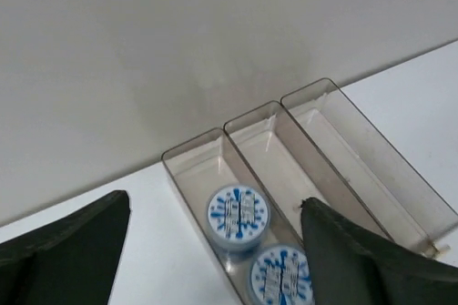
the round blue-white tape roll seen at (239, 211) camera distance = 0.349 m.
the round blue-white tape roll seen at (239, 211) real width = 0.061 m.
